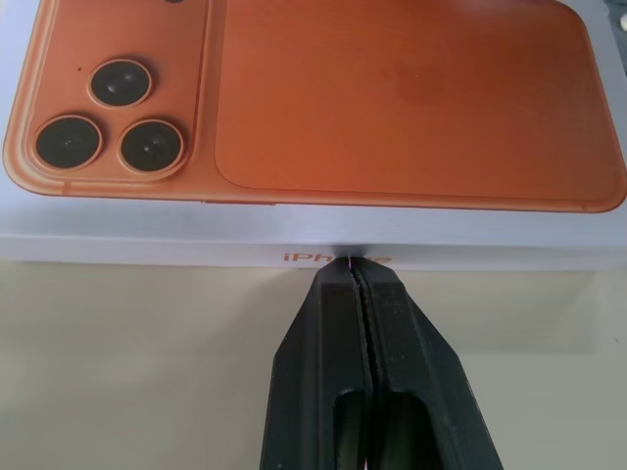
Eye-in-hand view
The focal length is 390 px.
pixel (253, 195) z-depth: 3.3 inches
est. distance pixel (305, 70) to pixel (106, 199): 2.1 inches
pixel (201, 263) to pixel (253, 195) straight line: 1.0 inches
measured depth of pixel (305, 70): 3.6 inches
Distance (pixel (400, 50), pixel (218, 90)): 1.8 inches
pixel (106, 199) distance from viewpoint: 3.2 inches
